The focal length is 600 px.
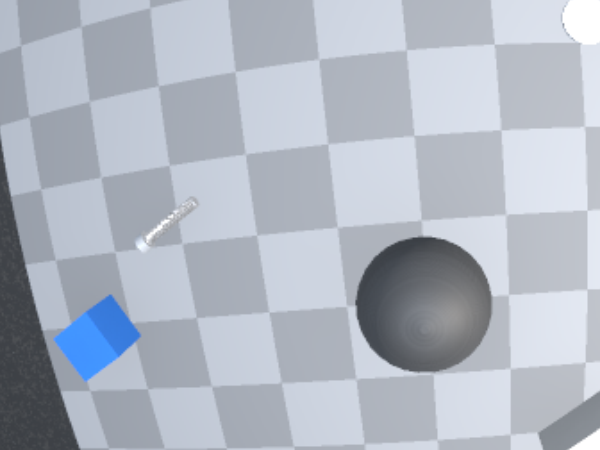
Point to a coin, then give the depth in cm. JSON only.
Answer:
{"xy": [586, 20], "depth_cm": 23.0}

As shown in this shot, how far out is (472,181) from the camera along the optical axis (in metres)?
0.257

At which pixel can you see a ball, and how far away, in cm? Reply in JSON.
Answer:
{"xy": [424, 304], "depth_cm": 21.5}

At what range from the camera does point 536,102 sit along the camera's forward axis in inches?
9.61

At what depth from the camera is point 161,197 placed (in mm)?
286

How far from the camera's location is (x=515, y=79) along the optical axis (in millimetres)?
244

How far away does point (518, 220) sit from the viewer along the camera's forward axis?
0.839 feet

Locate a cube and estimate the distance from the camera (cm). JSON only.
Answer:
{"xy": [97, 338], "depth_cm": 27.8}

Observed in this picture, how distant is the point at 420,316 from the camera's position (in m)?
0.215

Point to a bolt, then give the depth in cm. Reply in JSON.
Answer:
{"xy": [165, 225], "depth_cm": 28.1}

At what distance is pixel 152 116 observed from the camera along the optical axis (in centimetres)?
27.8

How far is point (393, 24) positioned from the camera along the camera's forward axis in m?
0.250

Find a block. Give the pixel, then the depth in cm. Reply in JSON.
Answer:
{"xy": [595, 443], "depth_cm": 24.0}
